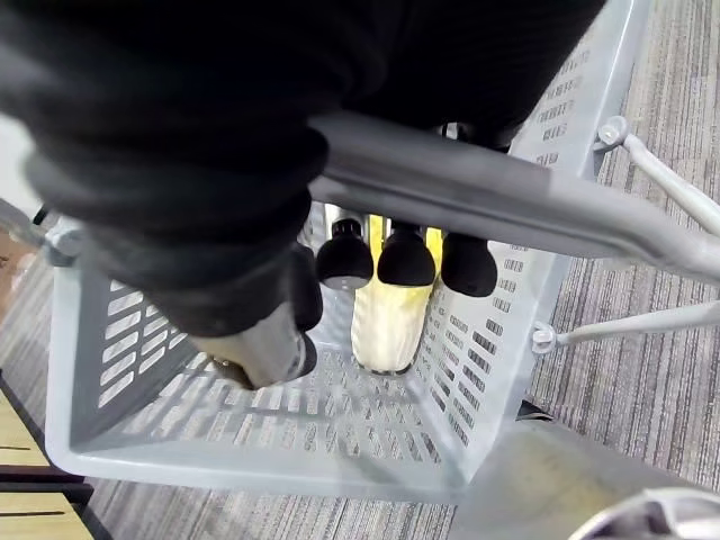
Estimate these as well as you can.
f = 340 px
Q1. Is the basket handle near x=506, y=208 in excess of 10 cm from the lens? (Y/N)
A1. N

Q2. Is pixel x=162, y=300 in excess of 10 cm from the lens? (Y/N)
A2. N

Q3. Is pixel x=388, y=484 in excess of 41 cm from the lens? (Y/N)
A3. N

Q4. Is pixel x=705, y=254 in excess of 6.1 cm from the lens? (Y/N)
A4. Y

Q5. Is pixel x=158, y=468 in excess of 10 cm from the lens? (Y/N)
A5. Y

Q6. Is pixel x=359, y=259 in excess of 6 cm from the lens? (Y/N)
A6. Y

